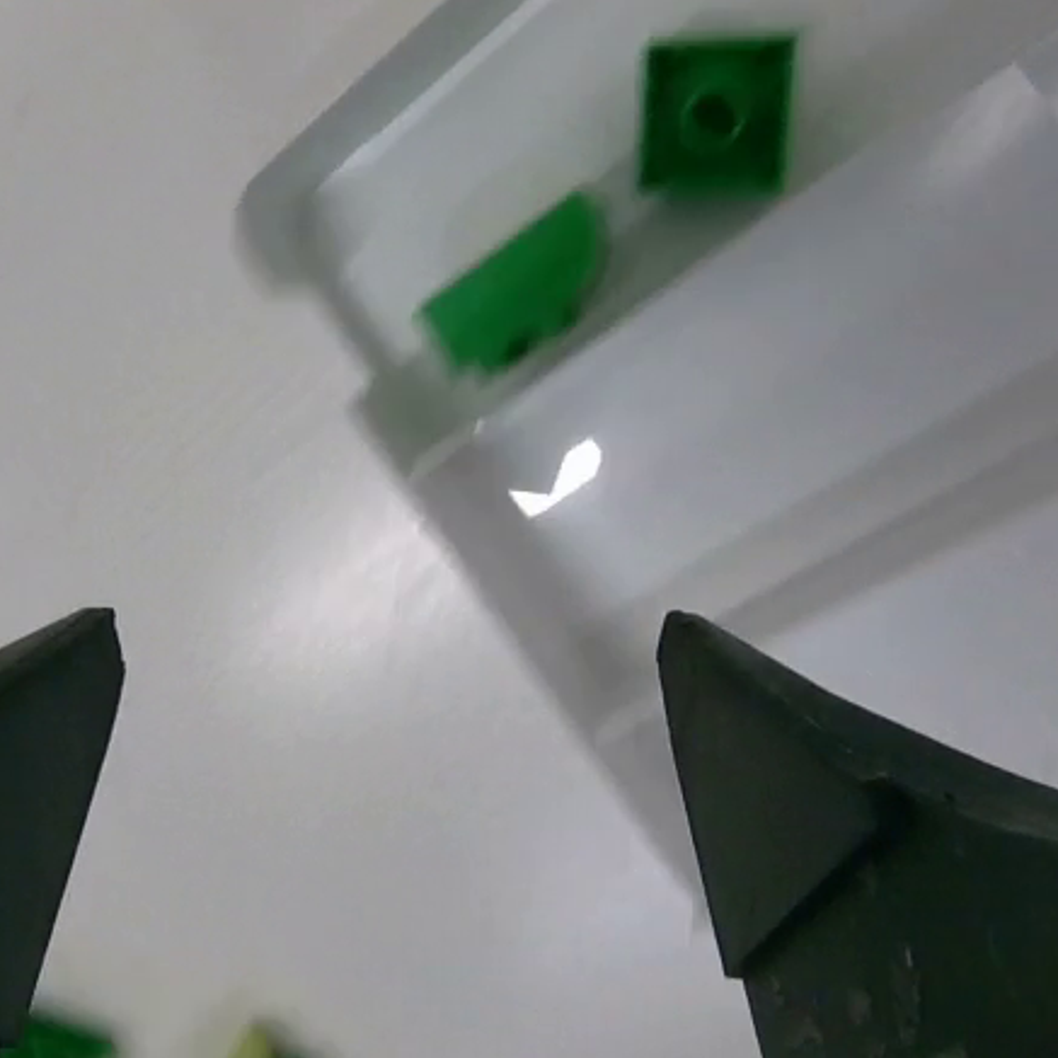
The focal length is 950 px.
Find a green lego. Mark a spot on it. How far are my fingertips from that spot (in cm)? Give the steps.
Where the fingertips would meet: at (385, 636), depth ≈ 14.9 cm
Green lego: at (717, 95), depth ≈ 20.5 cm
Ahead = object depth - fingertip depth = 20.5 - 14.9 = 5.6 cm
Right of the fingertips ≈ 7.0 cm
Down from the fingertips ≈ -11.0 cm
Total distance = √(ahead² + right² + down²) = √(5.6² + 7.0² + (-11.0)²) = 14.2 cm
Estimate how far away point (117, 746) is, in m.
0.330
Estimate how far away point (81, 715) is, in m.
0.134
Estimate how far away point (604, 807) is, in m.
0.279
